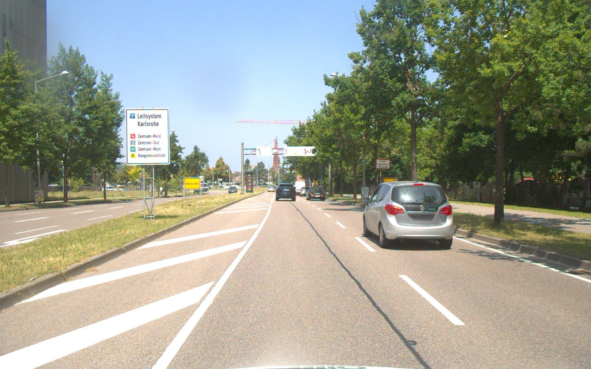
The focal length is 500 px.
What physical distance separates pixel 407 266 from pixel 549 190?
103 ft

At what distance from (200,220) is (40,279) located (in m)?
12.6

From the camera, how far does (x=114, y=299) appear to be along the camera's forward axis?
6434 millimetres

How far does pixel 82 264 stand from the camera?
328 inches

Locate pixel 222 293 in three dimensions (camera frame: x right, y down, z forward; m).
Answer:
(-1.07, 1.46, 6.78)

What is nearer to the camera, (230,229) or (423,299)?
(423,299)

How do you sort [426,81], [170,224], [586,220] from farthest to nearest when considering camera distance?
[426,81], [586,220], [170,224]

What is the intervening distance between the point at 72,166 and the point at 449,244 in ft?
144

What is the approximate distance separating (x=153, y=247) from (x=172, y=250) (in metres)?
0.72

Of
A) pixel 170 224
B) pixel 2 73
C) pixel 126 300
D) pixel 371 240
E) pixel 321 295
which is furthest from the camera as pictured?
pixel 2 73

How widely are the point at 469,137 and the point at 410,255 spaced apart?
27.6 meters

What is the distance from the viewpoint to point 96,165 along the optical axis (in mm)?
52550

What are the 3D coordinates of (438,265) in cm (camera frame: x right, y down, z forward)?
(257, 149, 926)

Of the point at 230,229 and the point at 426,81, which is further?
the point at 426,81

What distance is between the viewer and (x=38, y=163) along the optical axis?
4580cm

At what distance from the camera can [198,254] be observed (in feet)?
34.6

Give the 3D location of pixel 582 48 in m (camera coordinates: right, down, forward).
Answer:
(7.03, -3.16, 12.39)

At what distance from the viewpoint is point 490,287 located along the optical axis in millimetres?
7414

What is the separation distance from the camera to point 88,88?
43524 mm

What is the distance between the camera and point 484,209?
24127 millimetres

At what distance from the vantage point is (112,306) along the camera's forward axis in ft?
20.1

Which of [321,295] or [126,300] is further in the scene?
[321,295]

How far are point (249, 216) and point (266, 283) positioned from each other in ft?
50.4
